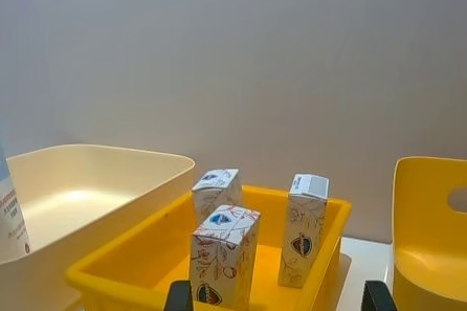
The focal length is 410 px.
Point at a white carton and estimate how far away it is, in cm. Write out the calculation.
Pixel: (308, 195)
Edge pixels: (296, 287), (311, 175)
Size in the image = sqrt((311 - 296)^2 + (287 - 175)^2) = 113 px
Physical size: about 11.1 cm
Depth = focal length * physical size / size in the image = 410 * 11.1 / 113 = 40.3 cm
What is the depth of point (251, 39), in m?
0.489
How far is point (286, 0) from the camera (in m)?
0.460
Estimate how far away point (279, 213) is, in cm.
47.3
